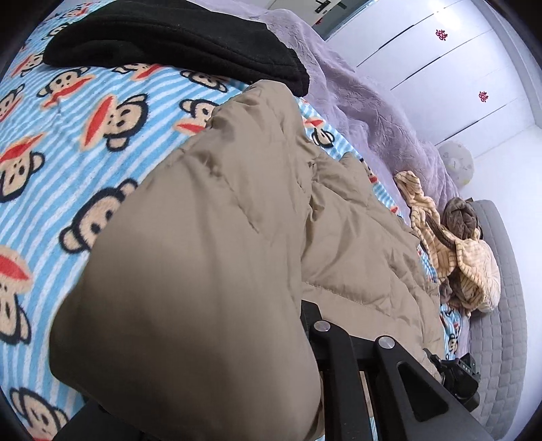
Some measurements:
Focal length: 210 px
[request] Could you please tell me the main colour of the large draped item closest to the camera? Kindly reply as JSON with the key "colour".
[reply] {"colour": "brown"}
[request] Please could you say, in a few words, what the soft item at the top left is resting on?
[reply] On the sheet with cartoon animal faces
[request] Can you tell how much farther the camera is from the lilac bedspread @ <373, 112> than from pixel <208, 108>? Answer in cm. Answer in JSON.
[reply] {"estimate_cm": 27.9}
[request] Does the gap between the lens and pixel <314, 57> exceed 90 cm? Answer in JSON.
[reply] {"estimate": false}
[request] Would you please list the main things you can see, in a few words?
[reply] Draped fabric, patterned sheet, dark soft item, blanket, bundled cloth, gripper
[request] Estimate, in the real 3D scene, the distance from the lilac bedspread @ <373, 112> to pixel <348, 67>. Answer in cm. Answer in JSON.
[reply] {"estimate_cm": 18.8}
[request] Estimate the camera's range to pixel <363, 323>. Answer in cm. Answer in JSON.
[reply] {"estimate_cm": 13.6}
